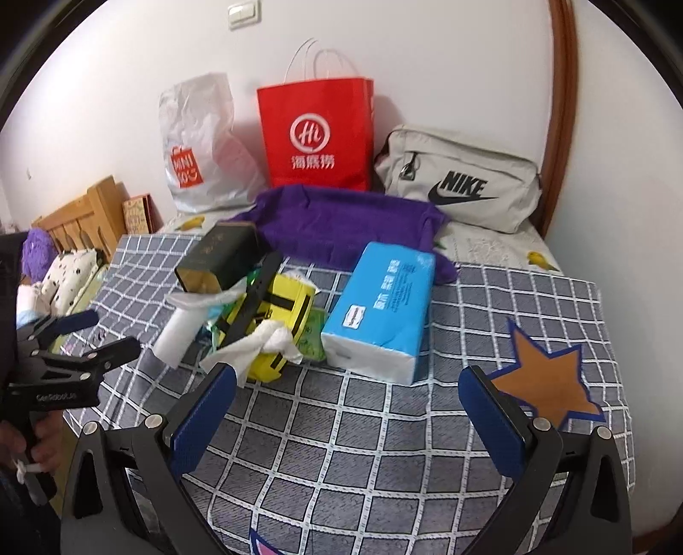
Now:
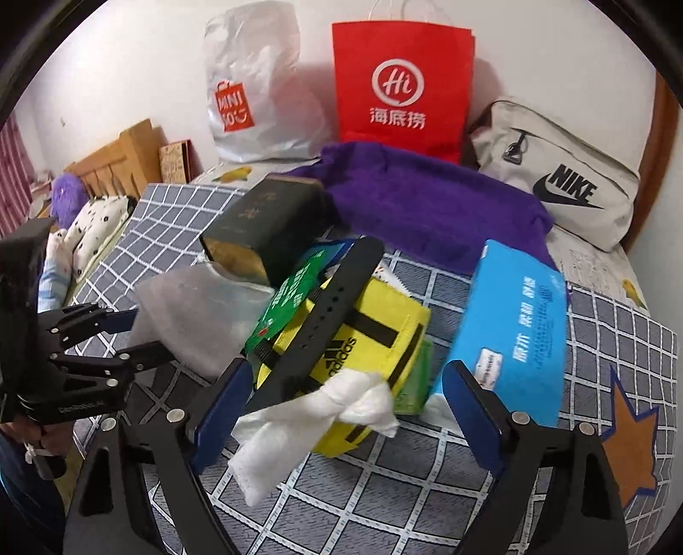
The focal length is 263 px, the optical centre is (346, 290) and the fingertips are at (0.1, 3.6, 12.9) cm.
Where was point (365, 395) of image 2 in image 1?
[275, 331]
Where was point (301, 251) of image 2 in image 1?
[245, 273]
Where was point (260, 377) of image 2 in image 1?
[220, 339]
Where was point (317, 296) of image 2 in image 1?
[248, 288]
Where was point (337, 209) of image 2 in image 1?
[268, 242]
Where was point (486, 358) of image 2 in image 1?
[354, 310]
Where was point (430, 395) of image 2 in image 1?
[322, 339]
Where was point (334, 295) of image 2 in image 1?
[256, 286]
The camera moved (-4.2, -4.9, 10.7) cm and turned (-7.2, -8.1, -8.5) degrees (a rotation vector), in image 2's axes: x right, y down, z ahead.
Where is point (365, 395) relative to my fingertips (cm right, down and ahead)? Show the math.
Match in image 1: (275, 331)
Lens distortion: small
Without the rotation = (275, 331) rotated by (7.2, 8.1, 8.5) degrees = (311, 289)
Disparity in y = 289 - 395 = -106 px
Pixels from centre = 289 - 290 = -1 px
Depth = (focal length * move down - pixels from centre * move ahead) / disparity = (263 * (-4.9) - (-1) * 10.7) / (-106) = (-1288.7 - (-10.7)) / (-106) = -1278 / (-106) = 12.1 cm
Right of the camera: about 0.9 cm
Down from the camera: about 5.1 cm
Offset = (right, down, depth) - fingertips = (0.9, 5.1, 12.1) - (0.1, 3.6, 12.9) = (0.8, 1.5, -0.8) cm
Between the fingers? maybe
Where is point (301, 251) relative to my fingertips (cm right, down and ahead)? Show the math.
Match in image 1: (245, 273)
Lens distortion: too large to triangulate
Depth by eye: about 26.8 cm
Right of the camera: about -4.7 cm
Down from the camera: about -4.1 cm
Offset = (right, down, depth) - fingertips = (-4.7, -4.1, 26.8) - (0.1, 3.6, 12.9) = (-4.8, -7.7, 13.9) cm
Between the fingers? no
